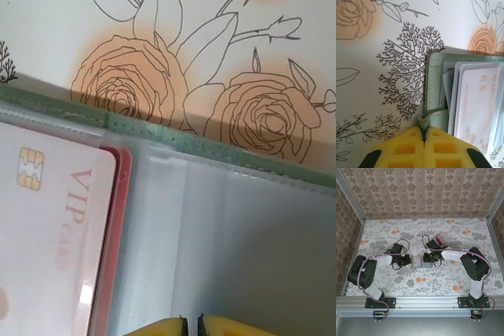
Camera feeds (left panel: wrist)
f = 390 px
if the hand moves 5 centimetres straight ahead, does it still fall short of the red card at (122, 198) No.
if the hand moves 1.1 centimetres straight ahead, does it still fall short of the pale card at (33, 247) Yes.
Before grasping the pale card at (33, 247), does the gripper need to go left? Yes.
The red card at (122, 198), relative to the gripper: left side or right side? Left.
